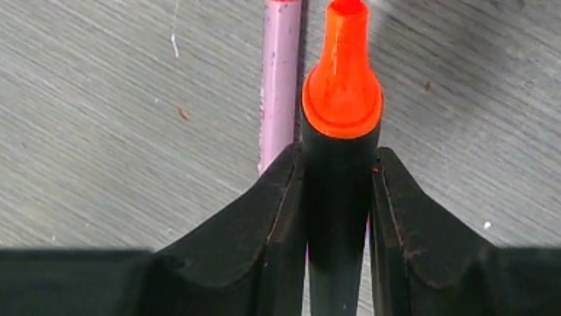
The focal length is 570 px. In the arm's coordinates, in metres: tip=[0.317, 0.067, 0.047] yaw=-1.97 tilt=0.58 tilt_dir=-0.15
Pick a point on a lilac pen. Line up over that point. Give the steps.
Lilac pen: pixel (285, 6)
Going straight down, the gripper lands at: (338, 158)
Gap right in the image ≈ -0.020 m
Gap up in the image ≈ 0.035 m
Image right, in the arm's axes = (cos(yaw), sin(yaw)) = (cos(-1.97), sin(-1.97)) = (-0.389, -0.921)
Image up, in the arm's axes = (-sin(yaw), cos(yaw)) = (0.921, -0.389)
Move = gap right · image right + gap up · image up = -0.020 · (-0.389, -0.921) + 0.035 · (0.921, -0.389) = (0.040, 0.005) m
Goal = tip + move = (0.317, 0.067) + (0.040, 0.005) = (0.357, 0.072) m
Distance to move = √(0.040² + 0.005²) = 0.040 m
Lined up before the move (within 0.02 m)? 0.040 ≥ 0.02, so no
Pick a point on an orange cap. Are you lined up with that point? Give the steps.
Orange cap: pixel (343, 96)
Going straight down, the gripper lands at: (338, 158)
Gap right in the image ≈ 0.007 m
Gap up in the image ≈ 0.028 m
Image right, in the arm's axes = (cos(yaw), sin(yaw)) = (cos(-1.97), sin(-1.97)) = (-0.389, -0.921)
Image up, in the arm's axes = (-sin(yaw), cos(yaw)) = (0.921, -0.389)
Move = gap right · image right + gap up · image up = 0.007 · (-0.389, -0.921) + 0.028 · (0.921, -0.389) = (0.023, -0.017) m
Goal = tip + move = (0.317, 0.067) + (0.023, -0.017) = (0.340, 0.050) m
Distance to move = √(0.023² + (-0.017)²) = 0.029 m
Lined up (within 0.02 m)? 0.029 ≥ 0.02, so no
